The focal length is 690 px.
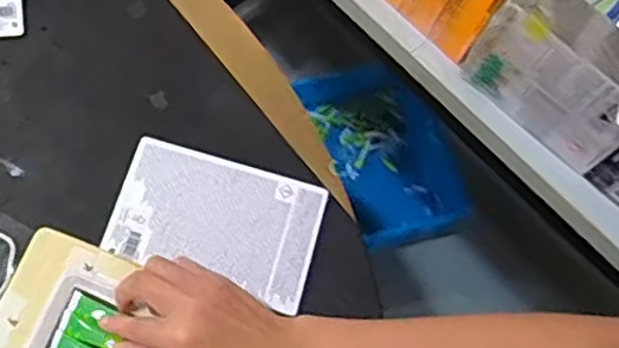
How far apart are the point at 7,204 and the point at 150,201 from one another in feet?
0.391

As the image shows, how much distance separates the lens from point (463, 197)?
1430mm

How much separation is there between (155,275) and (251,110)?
0.220 metres

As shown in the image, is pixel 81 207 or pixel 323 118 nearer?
pixel 81 207

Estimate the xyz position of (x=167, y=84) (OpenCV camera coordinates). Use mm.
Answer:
(-129, -81, 618)

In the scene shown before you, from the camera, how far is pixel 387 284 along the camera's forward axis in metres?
1.339

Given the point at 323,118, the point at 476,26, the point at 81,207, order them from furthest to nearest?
the point at 323,118 > the point at 476,26 > the point at 81,207

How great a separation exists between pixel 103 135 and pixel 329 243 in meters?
0.218

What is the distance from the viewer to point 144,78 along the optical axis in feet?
2.033

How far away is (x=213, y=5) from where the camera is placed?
66.1 cm

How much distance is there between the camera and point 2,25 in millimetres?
608

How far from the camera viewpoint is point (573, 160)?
63.7 centimetres

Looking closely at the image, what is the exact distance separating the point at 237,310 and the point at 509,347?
0.174m

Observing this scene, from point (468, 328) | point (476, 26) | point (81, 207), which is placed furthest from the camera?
point (476, 26)

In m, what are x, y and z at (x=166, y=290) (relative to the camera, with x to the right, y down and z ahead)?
(-0.097, 0.079, 0.456)

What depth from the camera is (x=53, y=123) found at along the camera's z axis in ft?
1.933

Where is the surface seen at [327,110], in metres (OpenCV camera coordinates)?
(0.034, -0.136, 1.525)

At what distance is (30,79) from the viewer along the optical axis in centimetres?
59.9

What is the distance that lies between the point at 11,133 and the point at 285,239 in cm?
25.5

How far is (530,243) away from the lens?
1.393 m

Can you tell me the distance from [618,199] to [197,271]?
37.6cm

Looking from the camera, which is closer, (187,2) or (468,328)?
(468,328)

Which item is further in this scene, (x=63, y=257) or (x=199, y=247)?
(x=199, y=247)
